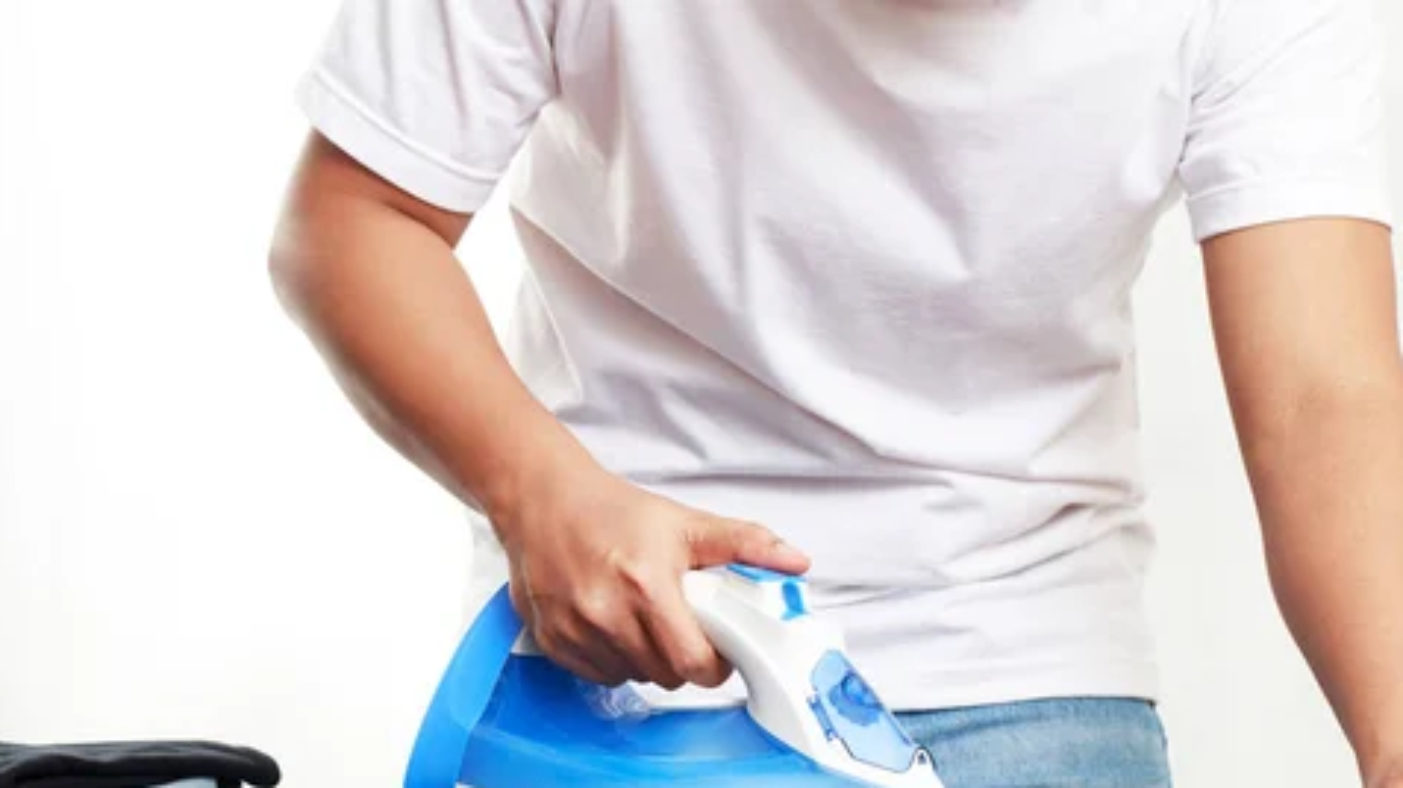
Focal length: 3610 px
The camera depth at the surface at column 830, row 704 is 1.74 m.
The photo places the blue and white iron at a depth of 1.80 m.
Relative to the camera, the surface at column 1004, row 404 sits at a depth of 1.97 m.
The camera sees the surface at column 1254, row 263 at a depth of 1.93 m.
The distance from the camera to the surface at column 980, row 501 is 1.94 m.
